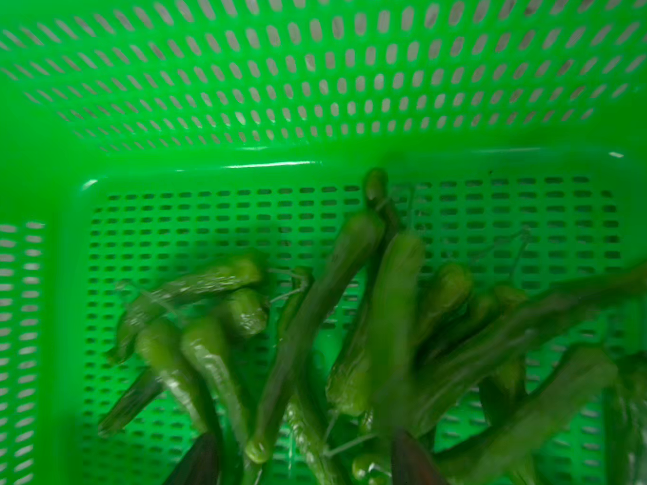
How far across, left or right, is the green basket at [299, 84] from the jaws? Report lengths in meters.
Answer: Left by 0.003 m.
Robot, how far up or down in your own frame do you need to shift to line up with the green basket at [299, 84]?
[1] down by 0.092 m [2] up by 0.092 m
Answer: 2
